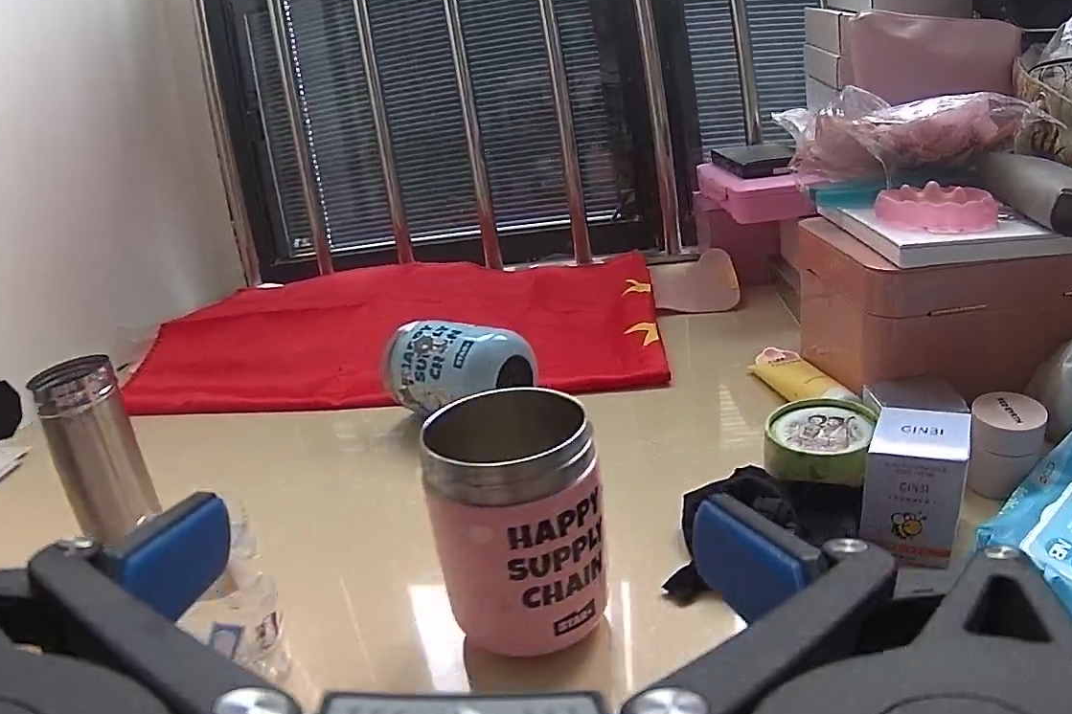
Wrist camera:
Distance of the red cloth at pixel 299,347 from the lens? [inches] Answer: About 31.5 inches from the camera.
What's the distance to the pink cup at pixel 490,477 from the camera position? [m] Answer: I'd say 0.288 meters.
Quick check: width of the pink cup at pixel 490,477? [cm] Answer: Somewhere near 7.5 centimeters.
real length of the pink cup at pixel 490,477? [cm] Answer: I'd say 13.1 centimeters.
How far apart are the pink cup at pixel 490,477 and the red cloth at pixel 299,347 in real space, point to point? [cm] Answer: Close to 55.2 centimeters.
